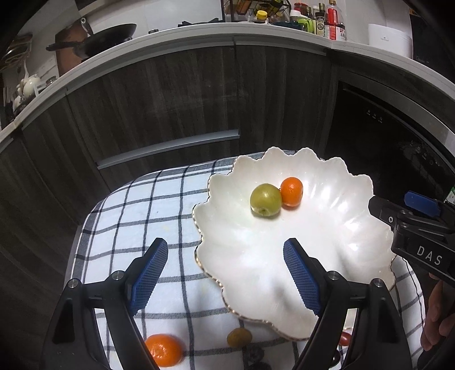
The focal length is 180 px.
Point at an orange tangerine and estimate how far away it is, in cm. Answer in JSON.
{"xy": [291, 191], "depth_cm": 25.0}
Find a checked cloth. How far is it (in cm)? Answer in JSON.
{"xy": [136, 222], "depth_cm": 27.6}
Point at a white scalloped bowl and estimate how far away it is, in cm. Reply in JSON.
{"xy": [355, 227], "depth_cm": 21.7}
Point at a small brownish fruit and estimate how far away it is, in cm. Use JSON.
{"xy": [239, 337], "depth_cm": 13.6}
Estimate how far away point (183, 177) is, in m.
0.351
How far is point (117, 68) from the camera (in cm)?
34.8
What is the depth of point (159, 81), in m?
0.422
